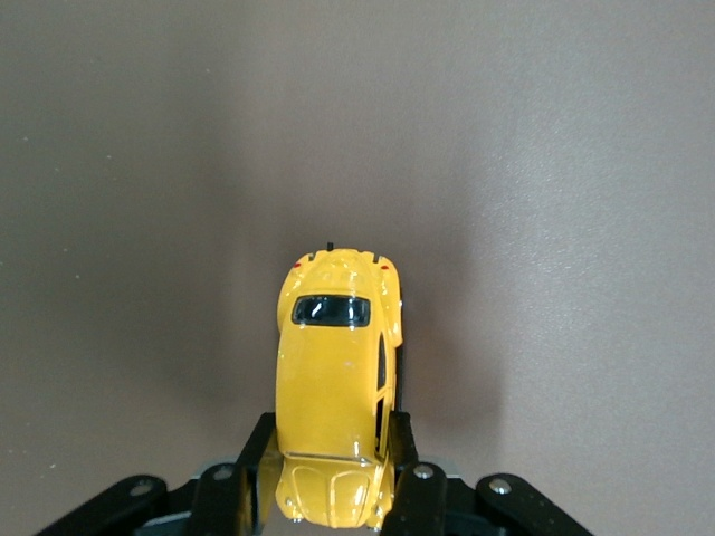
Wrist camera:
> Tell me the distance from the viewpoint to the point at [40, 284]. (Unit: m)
about 0.198 m
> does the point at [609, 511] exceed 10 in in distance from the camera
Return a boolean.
false
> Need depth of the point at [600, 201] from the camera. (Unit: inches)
about 6.1 in
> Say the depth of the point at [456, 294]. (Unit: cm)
about 16.5 cm
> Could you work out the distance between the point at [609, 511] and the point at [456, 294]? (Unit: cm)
about 9.9 cm
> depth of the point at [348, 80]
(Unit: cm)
about 16.7 cm
